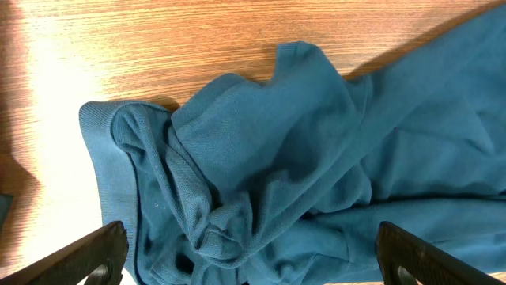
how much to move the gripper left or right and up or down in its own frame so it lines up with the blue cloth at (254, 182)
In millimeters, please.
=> 1 millimeter right and 47 millimeters down.
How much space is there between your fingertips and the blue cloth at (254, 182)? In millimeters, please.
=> 111 millimeters.
